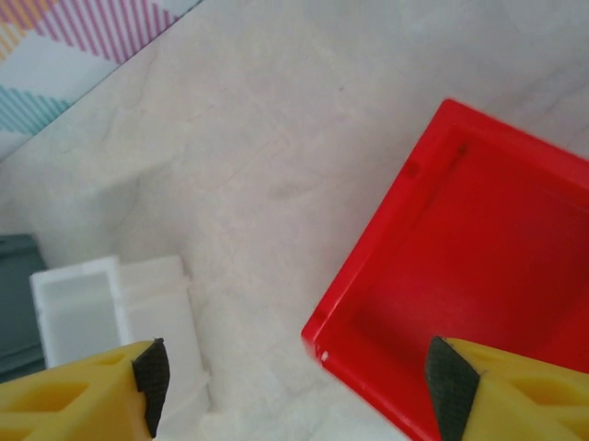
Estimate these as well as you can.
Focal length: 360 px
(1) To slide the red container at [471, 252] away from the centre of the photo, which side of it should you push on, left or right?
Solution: Left.
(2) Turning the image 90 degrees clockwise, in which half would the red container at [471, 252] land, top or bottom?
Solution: Bottom.
